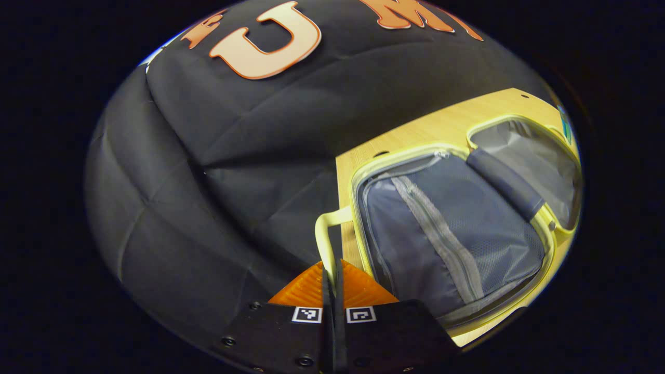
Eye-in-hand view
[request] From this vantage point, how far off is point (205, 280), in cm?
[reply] 30.1
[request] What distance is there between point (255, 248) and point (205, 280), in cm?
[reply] 23.9
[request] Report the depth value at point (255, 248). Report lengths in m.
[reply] 0.517
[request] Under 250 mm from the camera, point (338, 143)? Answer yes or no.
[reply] no
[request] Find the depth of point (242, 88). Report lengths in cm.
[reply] 36.5
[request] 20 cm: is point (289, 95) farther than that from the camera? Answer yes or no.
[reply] yes
